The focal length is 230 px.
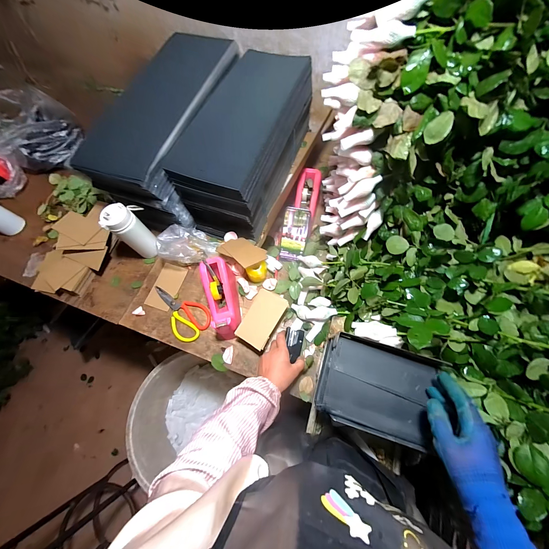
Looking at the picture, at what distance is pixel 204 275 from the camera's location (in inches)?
24.04

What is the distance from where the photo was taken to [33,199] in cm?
87.5

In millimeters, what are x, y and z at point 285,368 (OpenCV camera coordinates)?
(24, 212, 524)

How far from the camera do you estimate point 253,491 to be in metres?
0.252

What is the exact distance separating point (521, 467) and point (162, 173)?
928mm

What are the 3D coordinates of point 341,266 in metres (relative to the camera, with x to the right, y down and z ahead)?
(0.184, -0.023, 0.639)

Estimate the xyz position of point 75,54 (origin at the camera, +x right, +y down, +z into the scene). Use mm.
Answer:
(-883, -979, 1039)

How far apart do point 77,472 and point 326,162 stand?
80.14 inches

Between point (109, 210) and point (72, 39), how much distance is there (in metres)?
1.017

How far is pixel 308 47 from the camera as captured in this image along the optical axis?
0.728 metres

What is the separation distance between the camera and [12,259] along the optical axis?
30.44 inches

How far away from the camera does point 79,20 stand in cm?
88.1

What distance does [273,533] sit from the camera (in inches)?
8.17

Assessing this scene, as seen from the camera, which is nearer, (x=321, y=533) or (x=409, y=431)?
(x=321, y=533)

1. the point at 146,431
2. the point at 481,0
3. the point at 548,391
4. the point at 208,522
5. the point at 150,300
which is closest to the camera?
the point at 208,522

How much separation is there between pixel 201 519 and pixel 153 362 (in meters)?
1.239

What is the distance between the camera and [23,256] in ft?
2.594

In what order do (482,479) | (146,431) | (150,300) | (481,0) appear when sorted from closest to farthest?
(482,479) → (481,0) → (150,300) → (146,431)

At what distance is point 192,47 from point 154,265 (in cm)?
74.3

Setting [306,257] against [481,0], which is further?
[306,257]

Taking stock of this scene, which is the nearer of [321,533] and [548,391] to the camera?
[321,533]

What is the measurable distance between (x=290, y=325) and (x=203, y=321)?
0.812ft

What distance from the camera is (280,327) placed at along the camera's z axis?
0.651 metres
